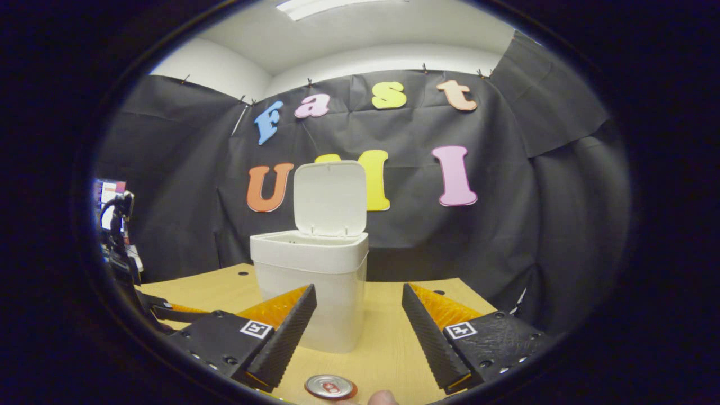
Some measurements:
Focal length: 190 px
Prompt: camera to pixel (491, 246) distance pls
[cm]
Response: Depth: 61.2 centimetres.

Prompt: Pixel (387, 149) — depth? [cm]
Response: Estimated at 76.1 centimetres.

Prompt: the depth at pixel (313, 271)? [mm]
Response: The camera is 245 millimetres from pixel (313, 271).

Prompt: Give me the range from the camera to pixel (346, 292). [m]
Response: 0.257 metres from the camera.

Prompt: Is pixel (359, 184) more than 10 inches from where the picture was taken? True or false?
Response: true

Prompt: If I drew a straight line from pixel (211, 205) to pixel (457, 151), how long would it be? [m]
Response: My estimate is 1.454 metres.

